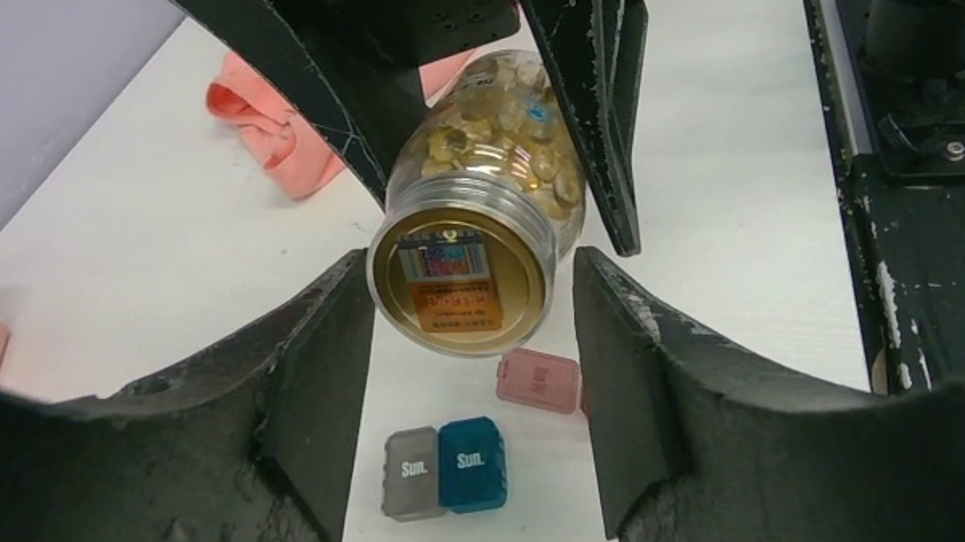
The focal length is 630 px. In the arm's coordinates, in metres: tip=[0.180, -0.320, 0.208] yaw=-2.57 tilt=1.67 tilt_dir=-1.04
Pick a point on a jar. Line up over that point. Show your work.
Jar: pixel (484, 187)
Going straight down, the gripper lands at: (612, 516)
Error right in the image ≈ 0.011 m (measured parallel to the ground, though from here the point appears left of the landing spot)
Error up in the image ≈ -0.002 m
Image right, in the arm's axes = (cos(yaw), sin(yaw)) = (cos(-2.57), sin(-2.57)) = (-0.841, -0.541)
Image up, in the arm's axes = (-sin(yaw), cos(yaw)) = (0.541, -0.841)
Move = error right * image right + error up * image up = 0.011 * (-0.841, -0.541) + (-0.002) * (0.541, -0.841) = (-0.010, -0.004) m
Target = tip + move = (0.180, -0.320) + (-0.010, -0.004) = (0.170, -0.324) m
Length of the move = sqrt((-0.010)^2 + (-0.004)^2) = 0.011 m
Lined up before moving (within 0.02 m)? 0.011 < 0.02, so yes
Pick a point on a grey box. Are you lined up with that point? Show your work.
Grey box: pixel (410, 465)
Going straight down, the gripper lands at: (612, 516)
Error right in the image ≈ -0.089 m
Error up in the image ≈ 0.025 m
Image right, in the arm's axes = (cos(yaw), sin(yaw)) = (cos(-2.57), sin(-2.57)) = (-0.841, -0.541)
Image up, in the arm's axes = (-sin(yaw), cos(yaw)) = (0.541, -0.841)
Move = error right * image right + error up * image up = -0.089 * (-0.841, -0.541) + 0.025 * (0.541, -0.841) = (0.088, 0.027) m
Target = tip + move = (0.180, -0.320) + (0.088, 0.027) = (0.268, -0.293) m
Length of the move = sqrt(0.088^2 + 0.027^2) = 0.092 m
Lined up (within 0.02 m)? 0.092 >= 0.02, so no
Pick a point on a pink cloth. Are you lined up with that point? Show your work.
Pink cloth: pixel (288, 148)
Going straight down, the gripper lands at: (612, 516)
Error right in the image ≈ -0.200 m
Error up in the image ≈ 0.270 m
Image right, in the arm's axes = (cos(yaw), sin(yaw)) = (cos(-2.57), sin(-2.57)) = (-0.841, -0.541)
Image up, in the arm's axes = (-sin(yaw), cos(yaw)) = (0.541, -0.841)
Move = error right * image right + error up * image up = -0.200 * (-0.841, -0.541) + 0.270 * (0.541, -0.841) = (0.314, -0.119) m
Target = tip + move = (0.180, -0.320) + (0.314, -0.119) = (0.494, -0.439) m
Length of the move = sqrt(0.314^2 + (-0.119)^2) = 0.336 m
Lined up (within 0.02 m)? 0.336 >= 0.02, so no
